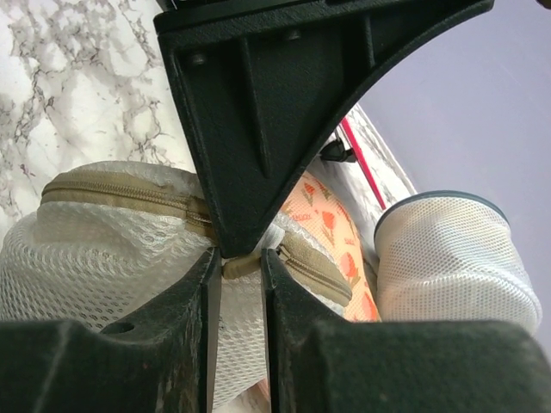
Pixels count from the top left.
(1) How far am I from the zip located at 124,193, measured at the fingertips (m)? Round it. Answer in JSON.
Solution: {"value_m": 0.05}
